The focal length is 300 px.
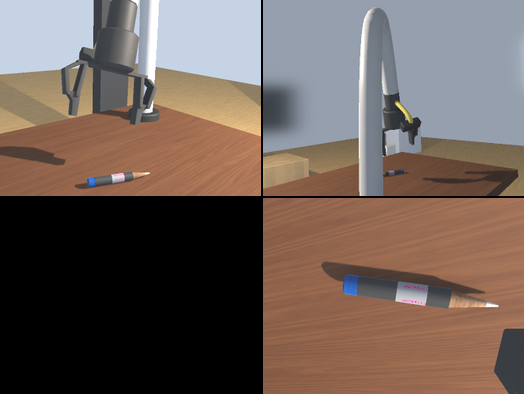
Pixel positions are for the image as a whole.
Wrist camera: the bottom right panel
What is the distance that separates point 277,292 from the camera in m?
0.244

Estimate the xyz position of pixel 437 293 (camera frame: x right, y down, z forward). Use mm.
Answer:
(30, -2, 211)

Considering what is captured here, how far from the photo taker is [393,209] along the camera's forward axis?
0.617 ft

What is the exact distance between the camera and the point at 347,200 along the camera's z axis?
18.7 centimetres

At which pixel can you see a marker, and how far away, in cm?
(410, 292), 21.1 cm

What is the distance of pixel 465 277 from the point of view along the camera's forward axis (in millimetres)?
214

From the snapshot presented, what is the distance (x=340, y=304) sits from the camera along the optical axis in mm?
244

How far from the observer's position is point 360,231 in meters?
0.200

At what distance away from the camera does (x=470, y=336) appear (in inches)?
9.80

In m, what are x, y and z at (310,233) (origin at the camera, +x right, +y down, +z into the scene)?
(-0.058, -0.044, 0.205)

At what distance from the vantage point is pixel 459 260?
0.206 metres
